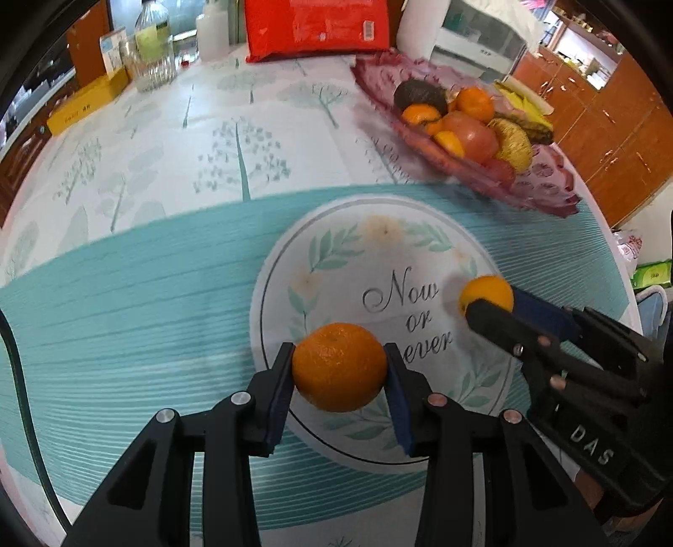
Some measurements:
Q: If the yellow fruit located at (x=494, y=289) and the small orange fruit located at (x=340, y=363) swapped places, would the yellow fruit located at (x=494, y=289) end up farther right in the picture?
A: no
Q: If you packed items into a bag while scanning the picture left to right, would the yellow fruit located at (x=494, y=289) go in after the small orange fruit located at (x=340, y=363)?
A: yes
